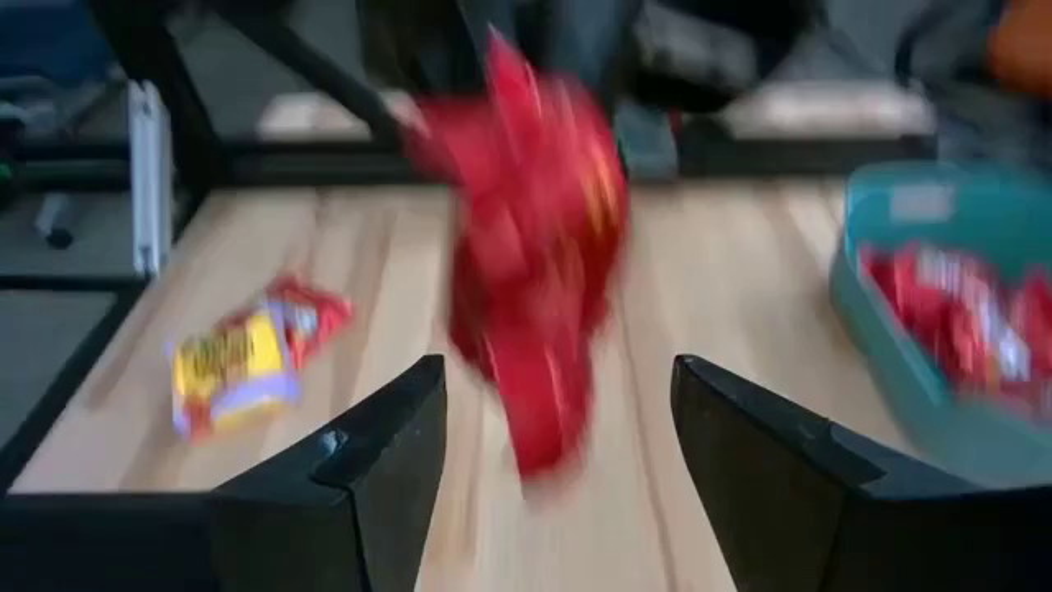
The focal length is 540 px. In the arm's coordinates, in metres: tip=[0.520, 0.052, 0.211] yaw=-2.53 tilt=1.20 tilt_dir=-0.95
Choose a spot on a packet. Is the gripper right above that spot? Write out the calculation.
Packet: at (535, 247)
Spot straight below the gripper: (574, 385)
Offset right in the image ≈ -0.007 m
Offset up in the image ≈ -0.005 m, after correcting for the viewing angle (in raw pixels, the point is above the landing spot)
Image right, in the arm's axes = (cos(yaw), sin(yaw)) = (cos(-2.53), sin(-2.53)) = (-0.819, -0.574)
Image up, in the arm's axes = (-sin(yaw), cos(yaw)) = (0.574, -0.819)
Move = offset right × image right + offset up × image up = -0.007 × (-0.819, -0.574) + (-0.005) × (0.574, -0.819) = (0.003, 0.008) m
New position = tip + move = (0.520, 0.052) + (0.003, 0.008) = (0.523, 0.060) m
Length of the move = √(0.003² + 0.008²) = 0.009 m
Lined up (within 0.02 m)? 0.009 < 0.02, so yes
